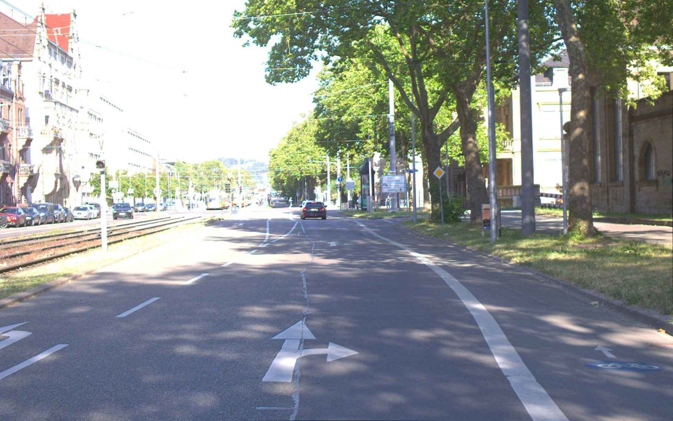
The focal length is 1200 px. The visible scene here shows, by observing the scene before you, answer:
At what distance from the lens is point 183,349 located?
12937 millimetres

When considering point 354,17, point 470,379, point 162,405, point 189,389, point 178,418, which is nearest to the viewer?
point 178,418

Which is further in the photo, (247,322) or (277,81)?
(277,81)

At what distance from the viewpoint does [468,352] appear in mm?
12817

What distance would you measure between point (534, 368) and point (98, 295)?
33.8 feet

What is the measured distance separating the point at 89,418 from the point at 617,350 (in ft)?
21.9

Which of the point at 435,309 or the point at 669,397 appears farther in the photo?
the point at 435,309

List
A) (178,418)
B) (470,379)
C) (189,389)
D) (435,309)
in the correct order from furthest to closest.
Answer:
(435,309) → (470,379) → (189,389) → (178,418)

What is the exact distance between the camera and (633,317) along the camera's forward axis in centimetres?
1650

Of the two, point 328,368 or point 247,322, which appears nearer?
point 328,368

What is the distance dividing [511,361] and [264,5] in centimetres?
3929

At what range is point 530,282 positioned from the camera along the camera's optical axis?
23.6m

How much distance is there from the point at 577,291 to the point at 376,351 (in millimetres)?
8692

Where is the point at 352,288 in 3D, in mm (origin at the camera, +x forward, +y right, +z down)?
(21862, 322, 1479)

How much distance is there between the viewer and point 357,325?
50.6 feet

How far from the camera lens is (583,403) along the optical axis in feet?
31.6

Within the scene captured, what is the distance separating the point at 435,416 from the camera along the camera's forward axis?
349 inches

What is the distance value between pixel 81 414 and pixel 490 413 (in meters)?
3.09

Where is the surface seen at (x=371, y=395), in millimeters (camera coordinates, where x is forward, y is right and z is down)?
(9907, 303, 1554)

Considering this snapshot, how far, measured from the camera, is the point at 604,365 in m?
12.0

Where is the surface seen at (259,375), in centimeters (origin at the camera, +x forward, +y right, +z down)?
(1106, -69, 154)

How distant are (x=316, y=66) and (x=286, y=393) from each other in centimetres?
4076

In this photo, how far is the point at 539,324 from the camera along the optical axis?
15816mm
